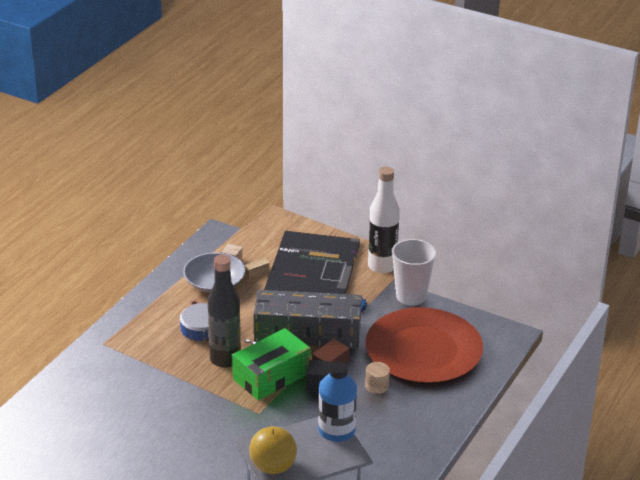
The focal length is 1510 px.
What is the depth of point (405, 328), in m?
2.96
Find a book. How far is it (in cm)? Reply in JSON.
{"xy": [313, 263], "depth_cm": 311.9}
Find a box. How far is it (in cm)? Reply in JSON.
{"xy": [309, 316], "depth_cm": 287.6}
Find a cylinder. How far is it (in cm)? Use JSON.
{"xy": [377, 377], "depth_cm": 278.3}
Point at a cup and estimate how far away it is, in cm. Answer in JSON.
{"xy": [413, 270], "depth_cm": 296.2}
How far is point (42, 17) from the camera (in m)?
5.26
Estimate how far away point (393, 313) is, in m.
2.98
